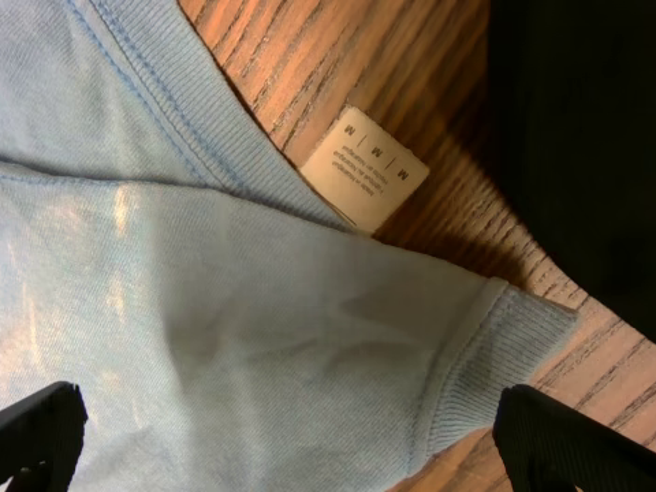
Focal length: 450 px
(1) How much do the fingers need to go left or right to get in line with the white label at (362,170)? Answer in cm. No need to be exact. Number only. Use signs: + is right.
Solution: 2
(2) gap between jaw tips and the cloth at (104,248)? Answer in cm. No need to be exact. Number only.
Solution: 8
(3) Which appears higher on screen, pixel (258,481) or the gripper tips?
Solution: the gripper tips
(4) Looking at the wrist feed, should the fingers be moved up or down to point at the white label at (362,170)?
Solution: up
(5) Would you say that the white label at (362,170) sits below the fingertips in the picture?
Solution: no
